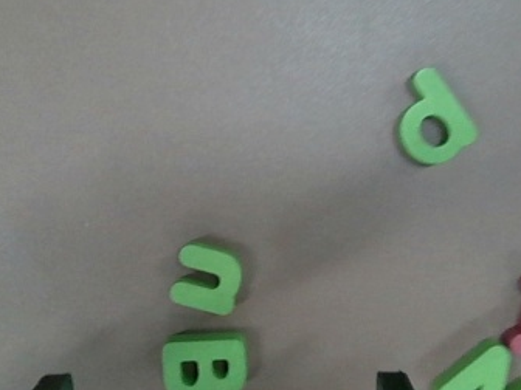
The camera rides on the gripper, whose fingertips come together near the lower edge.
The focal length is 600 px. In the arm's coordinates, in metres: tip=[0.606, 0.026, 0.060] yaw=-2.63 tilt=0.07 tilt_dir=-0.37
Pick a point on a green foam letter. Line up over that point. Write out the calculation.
Green foam letter: pixel (439, 106)
Spot straight below the gripper: (242, 316)
Error right in the image ≈ 0.072 m
Error up in the image ≈ 0.079 m
Image right, in the arm's axes = (cos(yaw), sin(yaw)) = (cos(-2.63), sin(-2.63)) = (-0.872, -0.490)
Image up, in the arm's axes = (-sin(yaw), cos(yaw)) = (0.490, -0.872)
Move = error right × image right + error up × image up = 0.072 × (-0.872, -0.490) + 0.079 × (0.490, -0.872) = (-0.024, -0.104) m
Goal = tip + move = (0.606, 0.026) + (-0.024, -0.104) = (0.582, -0.078) m
Length of the move = √((-0.024)² + (-0.104)²) = 0.107 m
Lined up already (within 0.02 m)? 0.107 ≥ 0.02, so no
